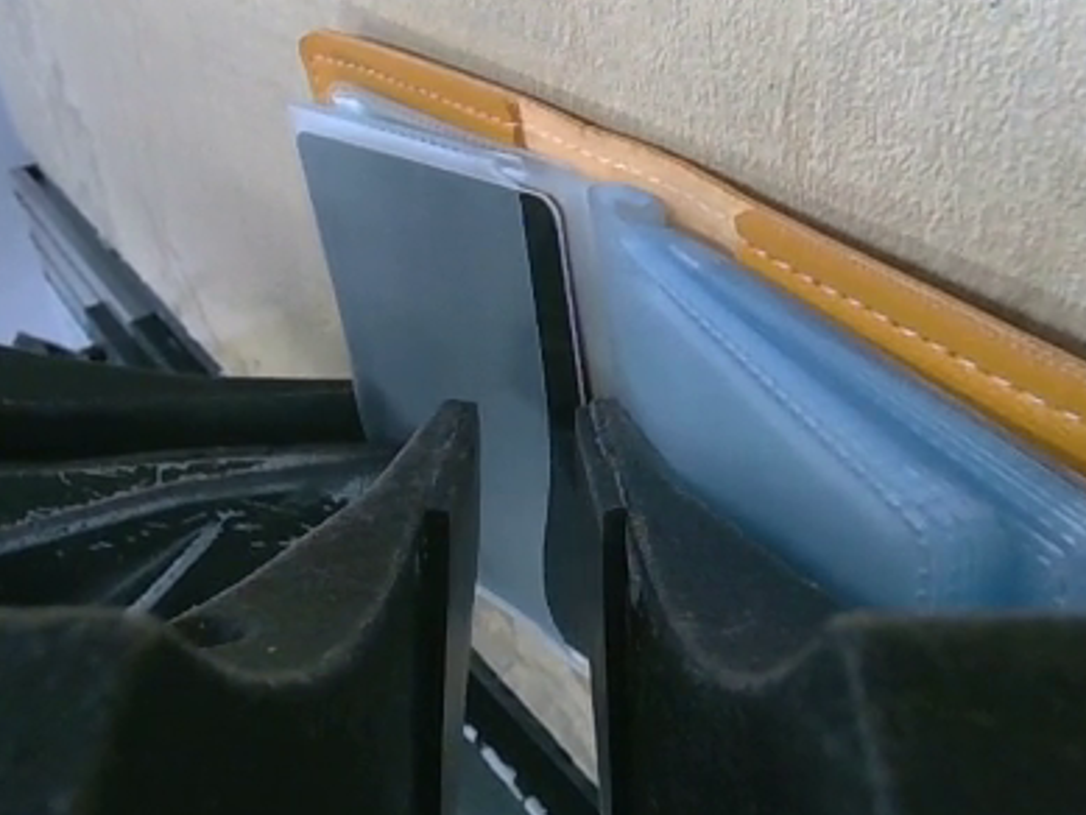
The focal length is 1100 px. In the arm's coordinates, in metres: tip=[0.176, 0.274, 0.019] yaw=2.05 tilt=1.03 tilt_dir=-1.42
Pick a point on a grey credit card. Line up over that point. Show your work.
Grey credit card: at (442, 258)
Where the gripper would land: (558, 411)
Offset right in the picture ~ -0.023 m
Offset up in the picture ~ 0.015 m
Picture right, in the arm's axes = (cos(yaw), sin(yaw)) = (cos(2.05), sin(2.05)) = (-0.461, 0.887)
Picture up, in the arm's axes = (-sin(yaw), cos(yaw)) = (-0.887, -0.461)
Move = offset right * picture right + offset up * picture up = -0.023 * (-0.461, 0.887) + 0.015 * (-0.887, -0.461) = (-0.003, -0.027) m
Goal = tip + move = (0.176, 0.274) + (-0.003, -0.027) = (0.173, 0.247) m
Distance to move = sqrt((-0.003)**2 + (-0.027)**2) = 0.027 m
Lined up before moving (within 0.02 m)? 0.027 >= 0.02, so no
